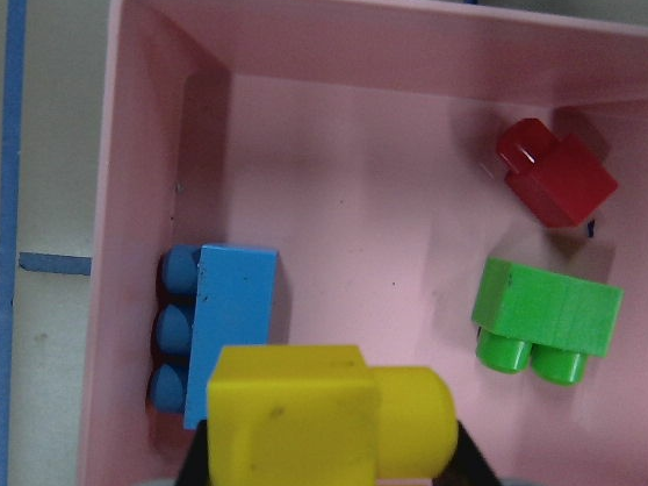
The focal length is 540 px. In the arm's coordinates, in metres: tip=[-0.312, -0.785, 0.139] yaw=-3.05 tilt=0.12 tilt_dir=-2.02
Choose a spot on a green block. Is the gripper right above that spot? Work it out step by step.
Green block: pixel (552, 317)
Going straight down, the gripper lands at: (335, 440)
Error right in the picture: about 0.127 m
Error up in the picture: about 0.016 m
Picture right, in the arm's axes = (cos(yaw), sin(yaw)) = (cos(-3.05), sin(-3.05)) = (-0.996, -0.091)
Picture up, in the arm's axes = (-sin(yaw), cos(yaw)) = (0.091, -0.996)
Move = error right * picture right + error up * picture up = 0.127 * (-0.996, -0.091) + 0.016 * (0.091, -0.996) = (-0.125, -0.027) m
Target = tip + move = (-0.312, -0.785) + (-0.125, -0.027) = (-0.437, -0.812) m
Distance to move = sqrt((-0.125)^2 + (-0.027)^2) = 0.128 m
Lined up (within 0.02 m)? 0.128 >= 0.02, so no
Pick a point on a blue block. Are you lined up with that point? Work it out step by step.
Blue block: pixel (237, 274)
Going straight down, the gripper lands at: (335, 440)
Error right in the picture: about -0.033 m
Error up in the picture: about 0.043 m
Picture right, in the arm's axes = (cos(yaw), sin(yaw)) = (cos(-3.05), sin(-3.05)) = (-0.996, -0.091)
Picture up, in the arm's axes = (-sin(yaw), cos(yaw)) = (0.091, -0.996)
Move = error right * picture right + error up * picture up = -0.033 * (-0.996, -0.091) + 0.043 * (0.091, -0.996) = (0.037, -0.040) m
Target = tip + move = (-0.312, -0.785) + (0.037, -0.040) = (-0.275, -0.825) m
Distance to move = sqrt(0.037^2 + (-0.040)^2) = 0.054 m
Lined up (within 0.02 m)? 0.054 >= 0.02, so no
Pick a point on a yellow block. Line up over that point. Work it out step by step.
Yellow block: pixel (292, 408)
Going straight down, the gripper lands at: (335, 440)
Error right in the picture: about -0.014 m
Error up in the picture: about 0.023 m
Picture right, in the arm's axes = (cos(yaw), sin(yaw)) = (cos(-3.05), sin(-3.05)) = (-0.996, -0.091)
Picture up, in the arm's axes = (-sin(yaw), cos(yaw)) = (0.091, -0.996)
Move = error right * picture right + error up * picture up = -0.014 * (-0.996, -0.091) + 0.023 * (0.091, -0.996) = (0.016, -0.022) m
Target = tip + move = (-0.312, -0.785) + (0.016, -0.022) = (-0.296, -0.807) m
Distance to move = sqrt(0.016^2 + (-0.022)^2) = 0.027 m
Lined up before moving (within 0.02 m)? 0.027 >= 0.02, so no
